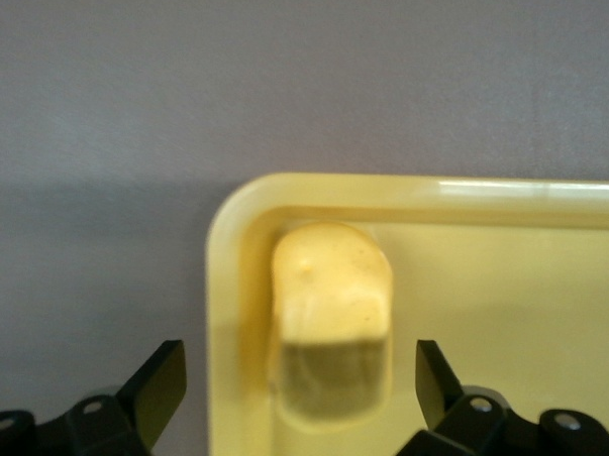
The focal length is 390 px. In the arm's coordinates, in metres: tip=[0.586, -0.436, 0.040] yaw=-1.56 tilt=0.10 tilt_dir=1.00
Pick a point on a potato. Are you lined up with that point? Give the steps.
Potato: pixel (331, 321)
Spot straight below the gripper: (305, 356)
Gap right in the image ≈ 0.012 m
Gap up in the image ≈ 0.016 m
Image right, in the arm's axes = (cos(yaw), sin(yaw)) = (cos(-1.56), sin(-1.56)) = (0.011, -1.000)
Image up, in the arm's axes = (-sin(yaw), cos(yaw)) = (1.000, 0.011)
Move = gap right × image right + gap up × image up = 0.012 × (0.011, -1.000) + 0.016 × (1.000, 0.011) = (0.016, -0.012) m
Goal = tip + move = (0.586, -0.436) + (0.016, -0.012) = (0.602, -0.448) m
Distance to move = √(0.016² + (-0.012)²) = 0.02000 m
Lined up (within 0.02 m)? 0.02000 ≥ 0.02, so no
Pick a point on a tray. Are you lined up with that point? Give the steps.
Tray: pixel (505, 315)
Spot straight below the gripper: (305, 356)
Gap right in the image ≈ 0.099 m
Gap up in the image ≈ 0.010 m
Image right, in the arm's axes = (cos(yaw), sin(yaw)) = (cos(-1.56), sin(-1.56)) = (0.011, -1.000)
Image up, in the arm's axes = (-sin(yaw), cos(yaw)) = (1.000, 0.011)
Move = gap right × image right + gap up × image up = 0.099 × (0.011, -1.000) + 0.010 × (1.000, 0.011) = (0.011, -0.099) m
Goal = tip + move = (0.586, -0.436) + (0.011, -0.099) = (0.597, -0.535) m
Distance to move = √(0.011² + (-0.099)²) = 0.100 m
Lined up (within 0.02 m)? 0.100 ≥ 0.02, so no
